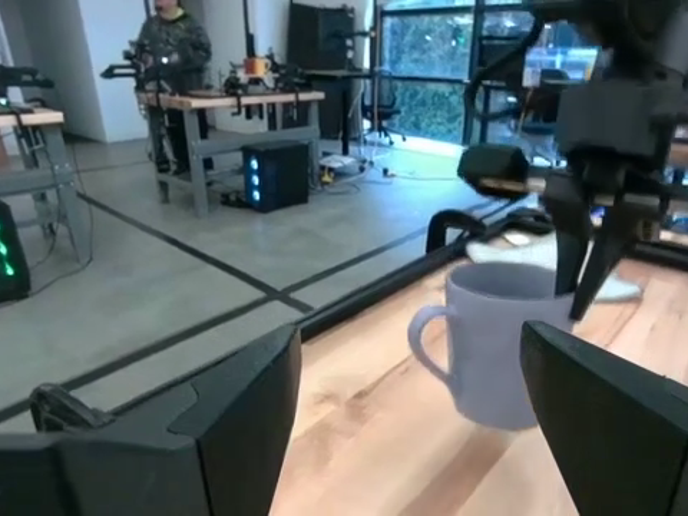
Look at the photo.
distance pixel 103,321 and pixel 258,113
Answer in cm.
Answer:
About 217.6 centimetres apart.
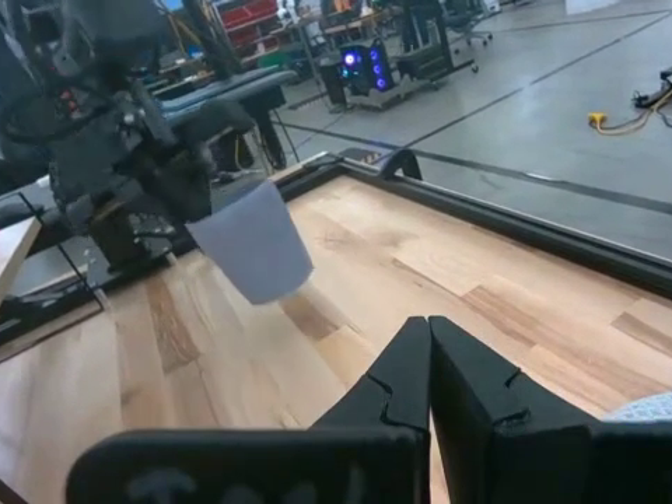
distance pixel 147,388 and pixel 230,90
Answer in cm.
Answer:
About 85.3 centimetres apart.
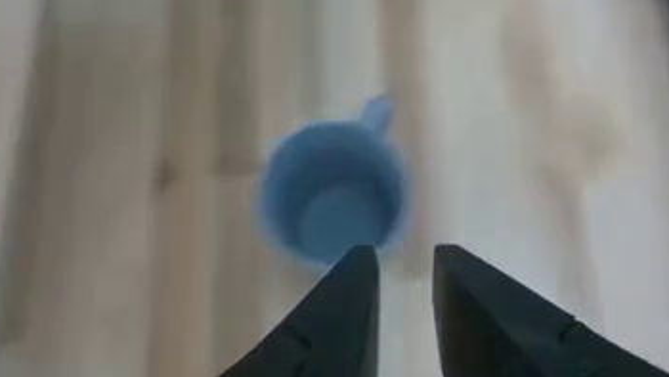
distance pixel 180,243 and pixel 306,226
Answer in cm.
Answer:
About 9.8 centimetres apart.
